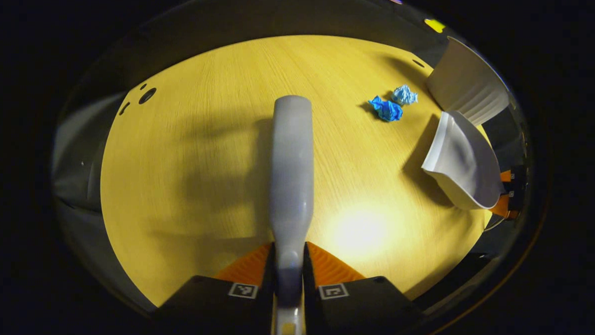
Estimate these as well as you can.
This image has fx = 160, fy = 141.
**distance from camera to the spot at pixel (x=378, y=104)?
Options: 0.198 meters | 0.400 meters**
0.198 meters

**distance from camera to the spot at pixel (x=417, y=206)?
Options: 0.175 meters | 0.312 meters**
0.175 meters

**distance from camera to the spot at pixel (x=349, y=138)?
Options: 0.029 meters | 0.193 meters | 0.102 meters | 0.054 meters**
0.193 meters

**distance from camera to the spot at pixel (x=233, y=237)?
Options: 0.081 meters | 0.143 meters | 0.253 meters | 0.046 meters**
0.143 meters

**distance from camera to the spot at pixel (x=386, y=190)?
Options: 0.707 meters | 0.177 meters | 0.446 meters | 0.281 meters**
0.177 meters

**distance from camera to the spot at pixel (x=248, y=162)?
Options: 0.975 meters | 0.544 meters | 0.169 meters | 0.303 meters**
0.169 meters

